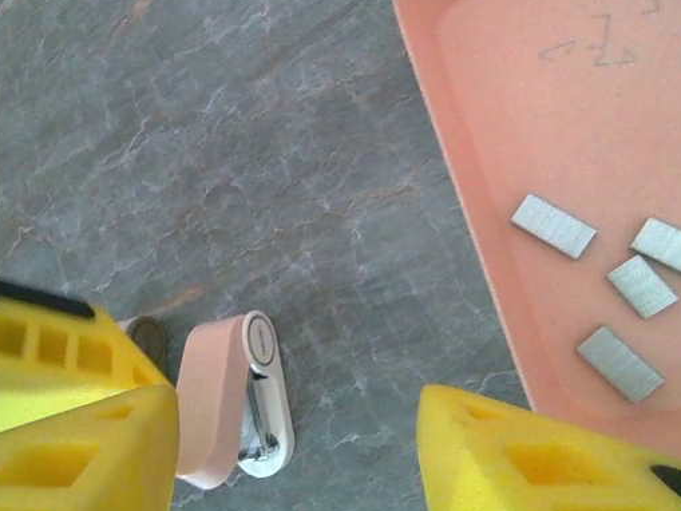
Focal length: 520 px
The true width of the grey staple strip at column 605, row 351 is 1.1 centimetres.
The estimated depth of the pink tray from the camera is 19.1 centimetres.
